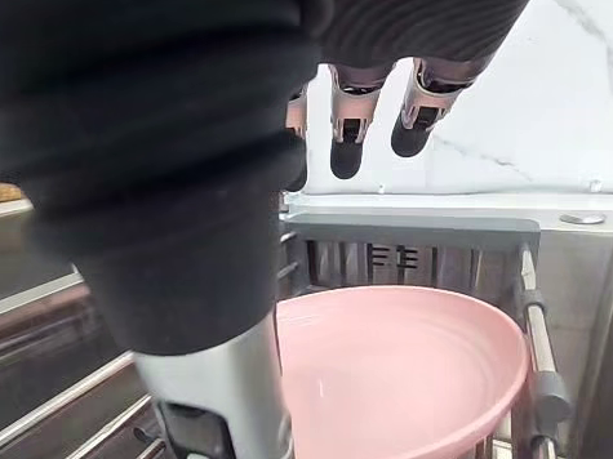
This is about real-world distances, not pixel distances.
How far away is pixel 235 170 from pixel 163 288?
19 mm

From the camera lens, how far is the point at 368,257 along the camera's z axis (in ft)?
1.266

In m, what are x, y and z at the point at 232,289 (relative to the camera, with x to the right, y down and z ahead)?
(-0.011, 0.009, 0.059)

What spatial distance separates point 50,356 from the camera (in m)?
0.233

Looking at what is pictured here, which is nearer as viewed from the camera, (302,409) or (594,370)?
(302,409)

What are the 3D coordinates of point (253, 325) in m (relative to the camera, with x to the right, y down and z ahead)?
(-0.009, 0.017, 0.066)

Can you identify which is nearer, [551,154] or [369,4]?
[369,4]

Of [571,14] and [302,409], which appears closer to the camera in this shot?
[302,409]

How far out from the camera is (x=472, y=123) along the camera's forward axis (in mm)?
469

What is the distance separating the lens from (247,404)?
2.71 inches

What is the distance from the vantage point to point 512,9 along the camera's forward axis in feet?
0.258

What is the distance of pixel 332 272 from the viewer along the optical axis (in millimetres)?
406

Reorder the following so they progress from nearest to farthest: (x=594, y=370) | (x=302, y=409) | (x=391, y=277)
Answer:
(x=302, y=409) < (x=594, y=370) < (x=391, y=277)

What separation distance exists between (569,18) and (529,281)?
308mm

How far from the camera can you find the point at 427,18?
78 mm

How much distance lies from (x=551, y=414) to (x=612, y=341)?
19.9 cm

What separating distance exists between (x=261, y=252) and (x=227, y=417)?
3.2 centimetres

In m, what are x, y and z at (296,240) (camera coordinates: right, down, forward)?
(-0.011, 0.012, 0.407)

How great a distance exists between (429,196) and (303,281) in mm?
194

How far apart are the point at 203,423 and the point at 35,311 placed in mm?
230

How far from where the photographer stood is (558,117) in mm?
442

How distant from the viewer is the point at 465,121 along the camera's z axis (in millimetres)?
471

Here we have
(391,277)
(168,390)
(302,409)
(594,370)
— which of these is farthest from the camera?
(391,277)
